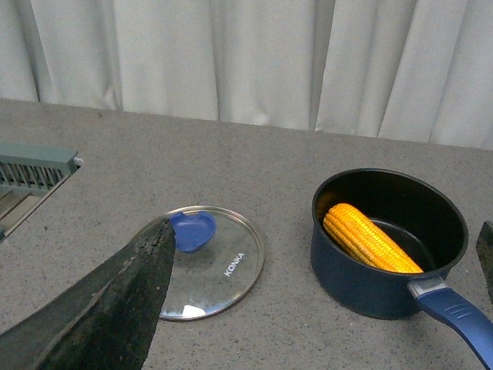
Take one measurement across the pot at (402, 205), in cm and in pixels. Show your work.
True span ≈ 14.2 cm
Edge pixels: (401, 317), (453, 205)
Apparent span = √((453 − 401)² + (317 − 205)²) = 123 px
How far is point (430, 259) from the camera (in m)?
0.449
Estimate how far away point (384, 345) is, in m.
0.362
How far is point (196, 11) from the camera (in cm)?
62.0
